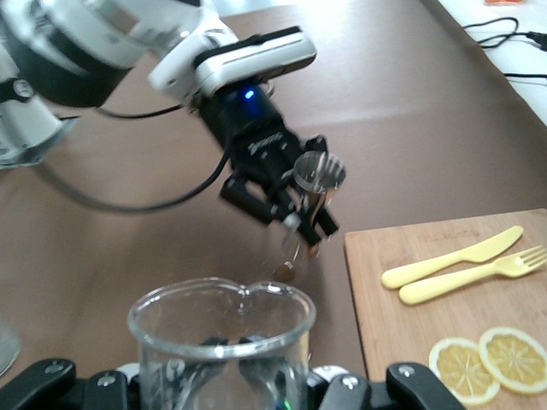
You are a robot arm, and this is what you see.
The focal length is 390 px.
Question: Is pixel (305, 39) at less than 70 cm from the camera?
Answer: yes

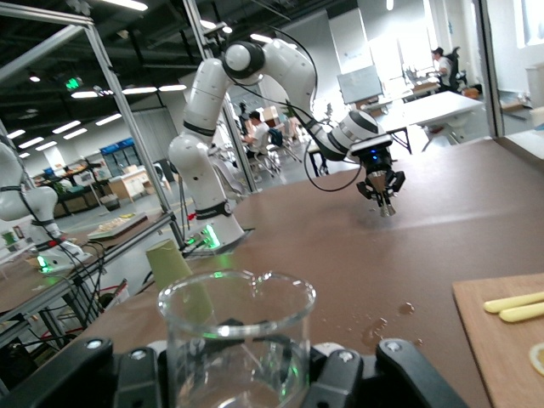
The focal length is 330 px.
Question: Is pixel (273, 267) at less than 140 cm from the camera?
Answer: yes

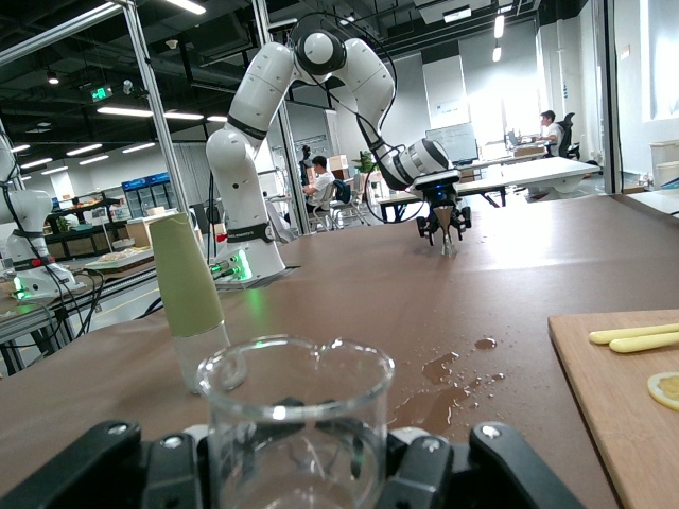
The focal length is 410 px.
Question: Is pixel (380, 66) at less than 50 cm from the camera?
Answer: no

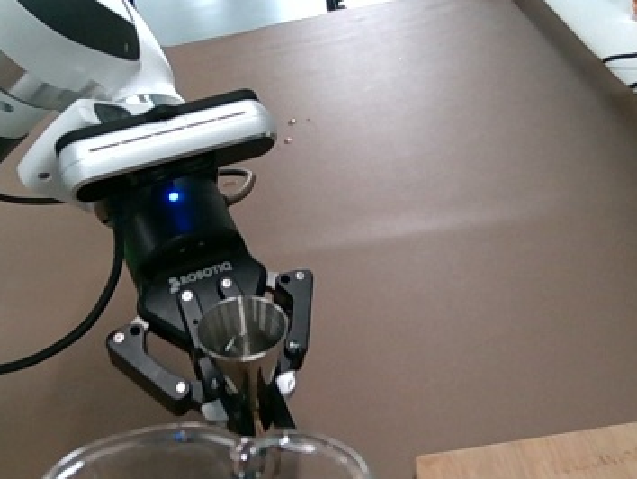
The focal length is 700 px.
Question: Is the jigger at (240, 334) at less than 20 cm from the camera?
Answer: no

